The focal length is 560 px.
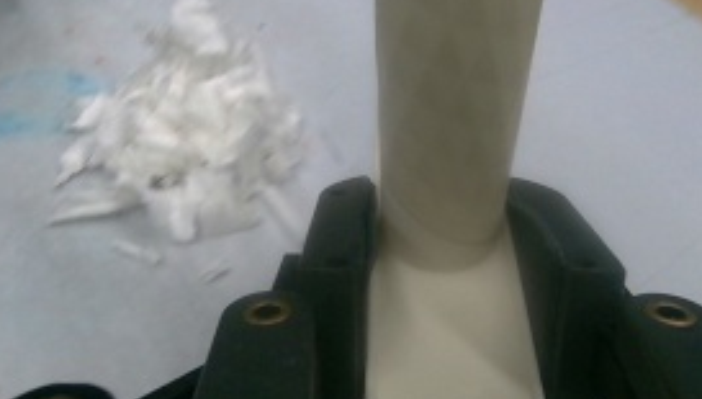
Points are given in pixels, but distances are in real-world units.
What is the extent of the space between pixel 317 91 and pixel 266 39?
0.048m

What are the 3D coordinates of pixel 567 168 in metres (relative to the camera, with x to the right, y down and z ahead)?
(0.106, -0.015, 0.267)

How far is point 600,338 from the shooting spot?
0.254 feet

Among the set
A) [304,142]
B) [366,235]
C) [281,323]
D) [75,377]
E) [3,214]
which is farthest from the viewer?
[304,142]

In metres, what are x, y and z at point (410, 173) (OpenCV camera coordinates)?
(0.010, -0.004, 0.089)

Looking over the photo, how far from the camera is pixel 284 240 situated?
226 mm

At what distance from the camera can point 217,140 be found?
0.830ft

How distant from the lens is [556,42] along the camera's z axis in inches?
13.09

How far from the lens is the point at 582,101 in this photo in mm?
300

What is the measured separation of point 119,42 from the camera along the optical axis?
0.966 feet

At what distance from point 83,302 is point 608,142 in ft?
0.820

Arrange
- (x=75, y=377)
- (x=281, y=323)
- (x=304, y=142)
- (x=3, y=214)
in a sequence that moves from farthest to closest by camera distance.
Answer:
(x=304, y=142) → (x=3, y=214) → (x=75, y=377) → (x=281, y=323)

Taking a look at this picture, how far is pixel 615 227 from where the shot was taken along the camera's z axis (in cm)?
24.6

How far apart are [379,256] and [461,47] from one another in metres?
0.039

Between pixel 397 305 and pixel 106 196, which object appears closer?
pixel 397 305

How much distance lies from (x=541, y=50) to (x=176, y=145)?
0.214 m

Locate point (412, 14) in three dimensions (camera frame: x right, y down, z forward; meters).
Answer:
(0.008, -0.024, 0.072)

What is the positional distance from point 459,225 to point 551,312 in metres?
0.021

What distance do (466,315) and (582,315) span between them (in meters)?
0.017

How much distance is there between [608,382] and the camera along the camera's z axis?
75mm

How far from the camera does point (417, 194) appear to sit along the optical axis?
0.091 metres

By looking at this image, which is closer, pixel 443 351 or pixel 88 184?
pixel 443 351

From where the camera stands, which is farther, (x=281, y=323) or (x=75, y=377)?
(x=75, y=377)
